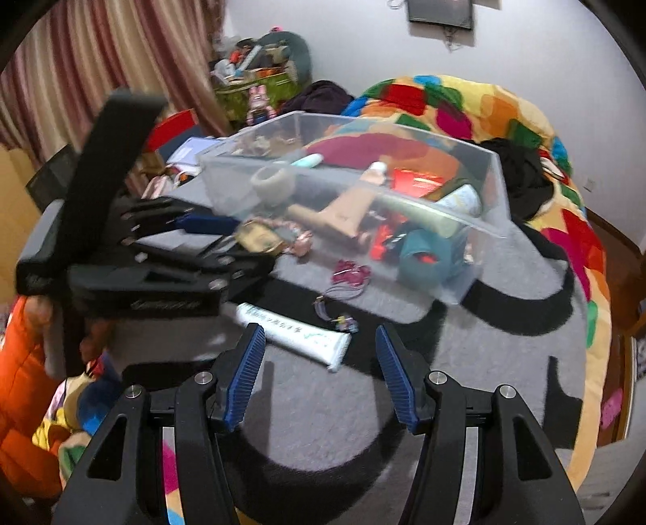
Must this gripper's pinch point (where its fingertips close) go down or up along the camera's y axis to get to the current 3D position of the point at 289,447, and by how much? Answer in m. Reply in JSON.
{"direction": "down", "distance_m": 0.057}

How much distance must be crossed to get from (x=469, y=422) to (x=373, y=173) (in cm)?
25.1

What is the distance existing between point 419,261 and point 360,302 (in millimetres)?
49

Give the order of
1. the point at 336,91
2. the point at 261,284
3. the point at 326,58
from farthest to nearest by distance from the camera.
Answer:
1. the point at 326,58
2. the point at 336,91
3. the point at 261,284

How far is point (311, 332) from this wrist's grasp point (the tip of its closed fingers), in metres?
0.013

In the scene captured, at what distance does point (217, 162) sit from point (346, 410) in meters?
0.209

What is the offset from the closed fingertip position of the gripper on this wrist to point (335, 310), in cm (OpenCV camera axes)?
(1.1, -0.8, 3.4)

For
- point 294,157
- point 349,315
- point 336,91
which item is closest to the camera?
point 349,315

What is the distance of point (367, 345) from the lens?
0.145 meters

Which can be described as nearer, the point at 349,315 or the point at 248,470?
the point at 248,470

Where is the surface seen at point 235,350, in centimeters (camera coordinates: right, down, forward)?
(-3.3, 3.3, 9.3)

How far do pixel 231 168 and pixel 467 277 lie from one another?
0.196 meters

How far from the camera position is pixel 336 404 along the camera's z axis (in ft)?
0.397

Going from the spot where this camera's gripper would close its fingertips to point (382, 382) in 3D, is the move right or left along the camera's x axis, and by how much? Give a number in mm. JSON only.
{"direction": "right", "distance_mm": 36}

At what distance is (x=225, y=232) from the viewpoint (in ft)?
0.702

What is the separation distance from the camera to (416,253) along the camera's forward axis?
0.150 meters

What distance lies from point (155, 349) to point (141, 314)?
2.86 inches

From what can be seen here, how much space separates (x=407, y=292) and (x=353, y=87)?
1.836 m

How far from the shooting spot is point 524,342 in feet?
0.428

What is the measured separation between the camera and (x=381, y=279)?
18.0cm

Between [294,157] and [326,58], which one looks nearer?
[294,157]

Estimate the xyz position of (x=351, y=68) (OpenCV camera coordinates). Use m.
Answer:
(0.235, -1.396, 1.329)

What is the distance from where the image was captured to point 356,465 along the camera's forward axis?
0.316 feet

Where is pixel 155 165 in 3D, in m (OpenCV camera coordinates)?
(-0.757, -0.480, 0.916)

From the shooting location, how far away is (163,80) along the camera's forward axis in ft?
3.616

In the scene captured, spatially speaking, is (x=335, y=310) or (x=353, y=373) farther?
(x=335, y=310)

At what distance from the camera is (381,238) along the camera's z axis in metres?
0.158
